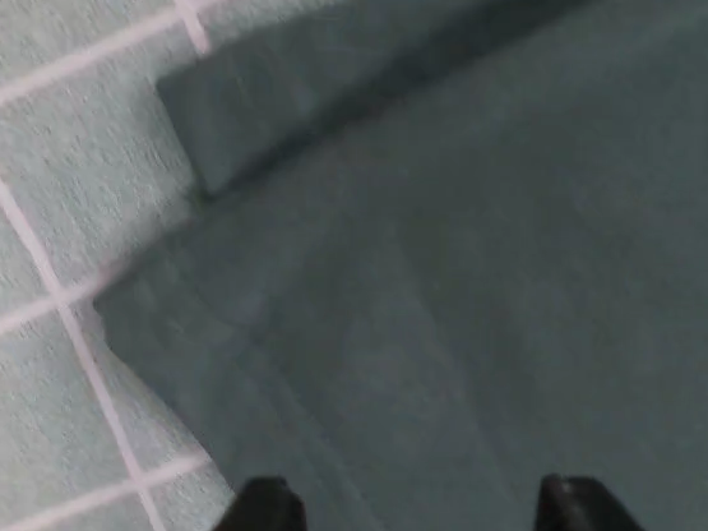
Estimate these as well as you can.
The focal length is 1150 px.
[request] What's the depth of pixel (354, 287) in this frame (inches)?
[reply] Somewhere near 7.8 in.
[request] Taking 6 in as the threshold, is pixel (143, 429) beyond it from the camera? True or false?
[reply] True.
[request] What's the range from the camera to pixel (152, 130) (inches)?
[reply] Maybe 8.1 in.
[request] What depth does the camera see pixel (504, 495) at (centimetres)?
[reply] It's about 19.7 cm away.
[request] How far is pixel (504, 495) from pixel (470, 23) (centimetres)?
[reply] About 8.0 cm apart.
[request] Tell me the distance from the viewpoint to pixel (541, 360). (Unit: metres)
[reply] Close to 0.188 m.
